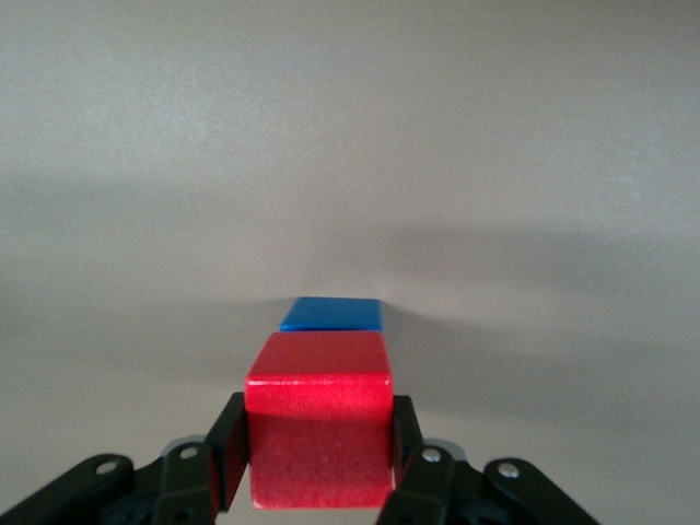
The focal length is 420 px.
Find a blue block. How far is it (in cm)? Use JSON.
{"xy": [331, 314], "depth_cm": 20.9}
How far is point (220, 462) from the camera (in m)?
0.120
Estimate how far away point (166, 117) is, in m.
0.231
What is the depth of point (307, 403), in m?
0.138
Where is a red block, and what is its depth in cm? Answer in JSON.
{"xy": [321, 422], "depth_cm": 13.9}
